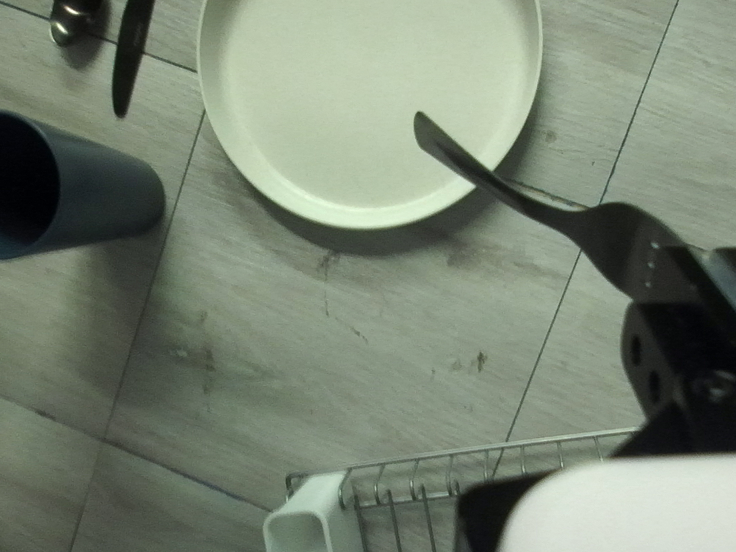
Depth-wise, the round off-white plate at pixel (371, 61) or the spot at pixel (653, 233): which comes first? Tell me briefly.

The closer one is the spot at pixel (653, 233).

In this picture, how far from the camera is the tall blue-grey tapered cup at pixel (98, 195)? Tell me briefly.

Close to 485 mm.

Compared with the spot at pixel (680, 428), is the spot at pixel (543, 100) farther from the camera? (yes/no)

Yes

